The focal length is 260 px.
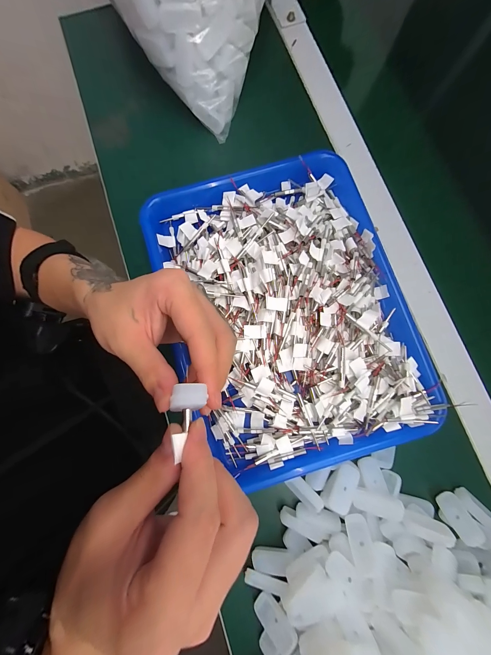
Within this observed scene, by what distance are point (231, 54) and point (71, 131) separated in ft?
3.32

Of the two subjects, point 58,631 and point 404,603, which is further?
point 404,603

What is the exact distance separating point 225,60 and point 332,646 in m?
0.57

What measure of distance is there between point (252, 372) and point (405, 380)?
149 millimetres

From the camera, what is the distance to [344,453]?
25.2 cm

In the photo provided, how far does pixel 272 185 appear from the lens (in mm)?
319

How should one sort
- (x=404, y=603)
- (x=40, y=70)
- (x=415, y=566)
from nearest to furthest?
(x=404, y=603)
(x=415, y=566)
(x=40, y=70)

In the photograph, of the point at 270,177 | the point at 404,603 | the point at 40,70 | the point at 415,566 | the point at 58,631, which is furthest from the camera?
the point at 40,70

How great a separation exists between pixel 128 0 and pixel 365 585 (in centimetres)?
60.6

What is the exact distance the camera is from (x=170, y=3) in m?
0.26

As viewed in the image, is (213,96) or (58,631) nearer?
(58,631)

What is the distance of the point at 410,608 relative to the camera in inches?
7.87

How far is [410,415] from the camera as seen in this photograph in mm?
248

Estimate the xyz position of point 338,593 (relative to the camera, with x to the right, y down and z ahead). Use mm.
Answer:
(78, 225, 219)

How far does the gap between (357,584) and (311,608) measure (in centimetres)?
4.5

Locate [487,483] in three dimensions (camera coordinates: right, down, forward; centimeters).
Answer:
(24.7, 15.9, 26.4)

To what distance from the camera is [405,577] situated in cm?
21.9

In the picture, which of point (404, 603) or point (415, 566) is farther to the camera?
point (415, 566)

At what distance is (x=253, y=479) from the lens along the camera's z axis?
0.25m

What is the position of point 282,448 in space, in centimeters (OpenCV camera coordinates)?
(3.7, 12.2, 26.1)

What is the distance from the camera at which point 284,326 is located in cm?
26.2

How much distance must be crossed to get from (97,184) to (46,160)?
183 millimetres

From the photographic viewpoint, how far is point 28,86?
81.0 cm
